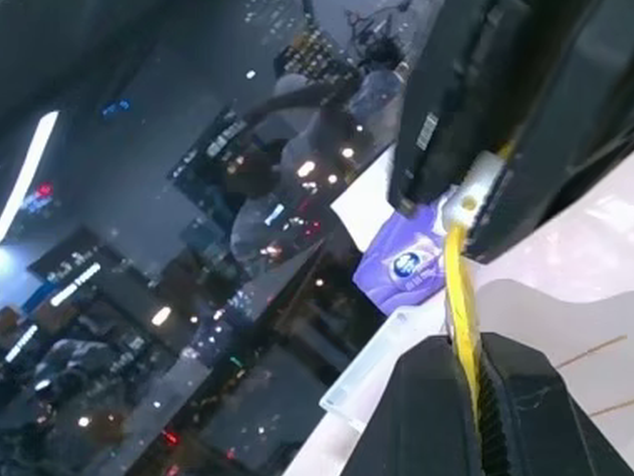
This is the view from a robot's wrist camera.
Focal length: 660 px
Q: How far does the point at x=427, y=29 sit from the point at x=603, y=470?
A) 1 cm B) 5 cm C) 12 cm D) 3 cm
A: B)
Q: Need depth of the point at x=519, y=393 from the camera.
A) 7 cm B) 4 cm C) 3 cm D) 12 cm
A: A)
Q: Distance of the point at x=449, y=7 from the lens?
A) 8 cm B) 15 cm
A: A)
Q: How far from the camera would you say the point at x=603, y=470 is?
A) 9 cm B) 18 cm C) 13 cm D) 6 cm
A: D)
Q: Let me know the depth of the point at x=494, y=348.
A) 5 cm B) 3 cm C) 9 cm D) 1 cm
A: C)
